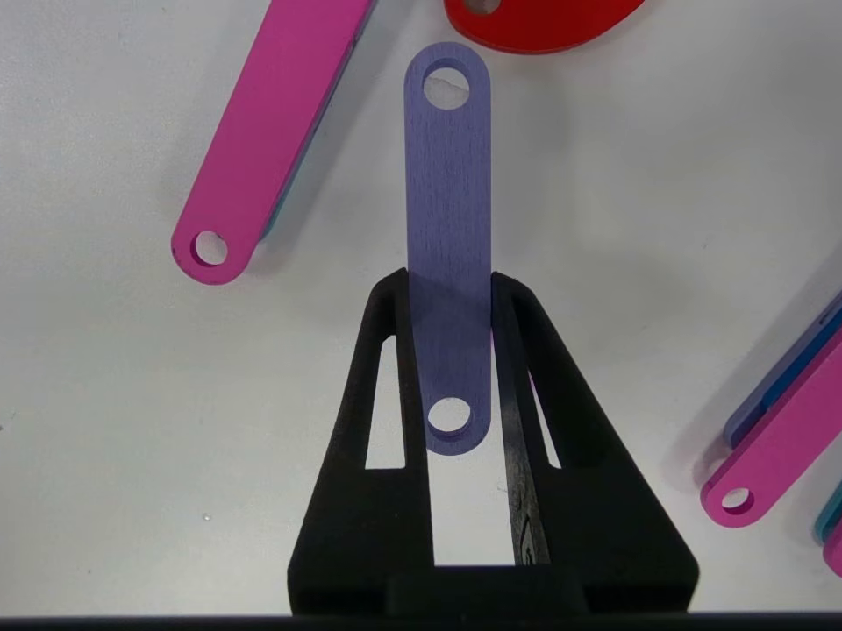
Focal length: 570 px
Q: How much is the width of the short purple strip at column 448, row 202?
A: Approx. 1.8 cm
Q: how long is the thing, the short purple strip at column 448, row 202
A: Approx. 9.1 cm
Q: Which of these two is further from the camera: the white table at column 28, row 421, the pink strip at column 264, row 141?
A: The white table
Q: Find the depth of the short purple strip at column 448, row 202.
A: Approx. 12.0 cm
